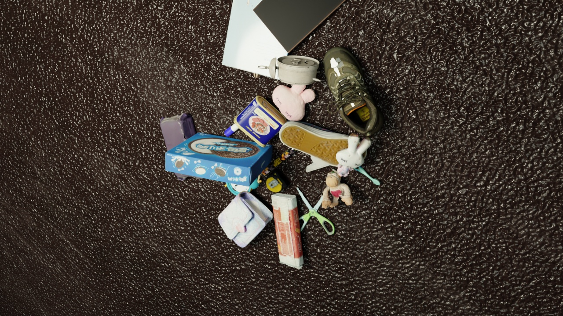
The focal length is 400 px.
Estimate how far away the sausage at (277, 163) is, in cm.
115.0
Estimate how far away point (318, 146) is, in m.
1.019
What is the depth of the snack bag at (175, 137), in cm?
123.0
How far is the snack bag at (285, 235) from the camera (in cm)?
119.2
